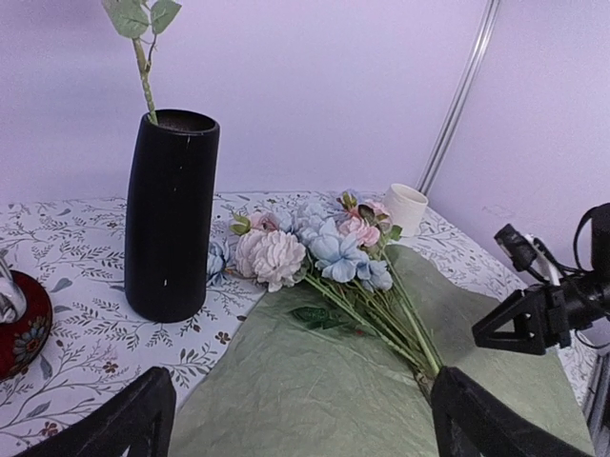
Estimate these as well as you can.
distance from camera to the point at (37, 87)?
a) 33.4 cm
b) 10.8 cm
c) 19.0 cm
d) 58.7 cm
a

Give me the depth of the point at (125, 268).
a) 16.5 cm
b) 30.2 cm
b

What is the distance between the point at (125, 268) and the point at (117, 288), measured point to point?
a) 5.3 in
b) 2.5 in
b

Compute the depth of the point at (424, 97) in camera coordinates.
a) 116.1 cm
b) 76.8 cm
b

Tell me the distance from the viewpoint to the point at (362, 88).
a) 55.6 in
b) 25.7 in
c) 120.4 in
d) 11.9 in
b

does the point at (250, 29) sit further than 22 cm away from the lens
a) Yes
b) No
a

